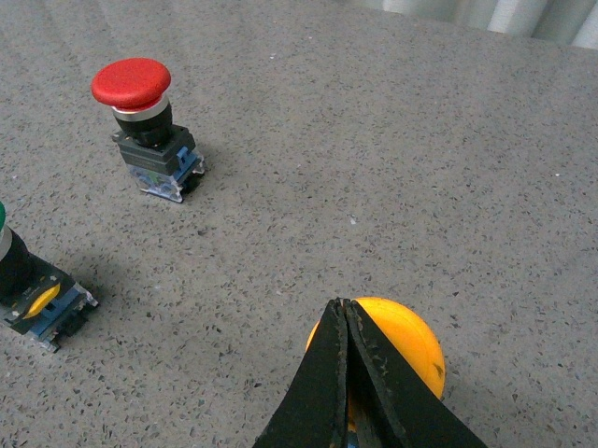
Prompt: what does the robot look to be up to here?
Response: reaching for or pressing a button

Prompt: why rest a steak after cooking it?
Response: Resting lets the juices settle so less runs out when you cut it.

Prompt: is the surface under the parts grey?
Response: yes, speckled grey

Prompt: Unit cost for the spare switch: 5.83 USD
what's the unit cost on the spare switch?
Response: 5.83 USD

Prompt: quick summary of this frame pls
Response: Push buttons with coloured caps sit on a speckled grey surface, with dark pointed gripper fingers over the yellow one.

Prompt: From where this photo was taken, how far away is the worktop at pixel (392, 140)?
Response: The camera is 276 mm from the worktop at pixel (392, 140).

